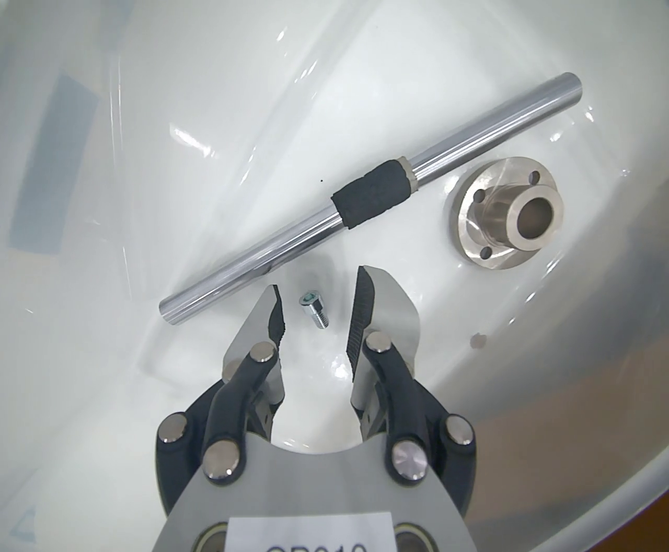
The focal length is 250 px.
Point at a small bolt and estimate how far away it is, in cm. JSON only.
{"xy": [315, 308], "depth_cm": 14.7}
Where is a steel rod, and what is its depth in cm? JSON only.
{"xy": [367, 201], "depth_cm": 11.9}
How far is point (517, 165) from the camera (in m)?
0.122
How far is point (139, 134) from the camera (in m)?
0.117
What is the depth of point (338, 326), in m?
0.159
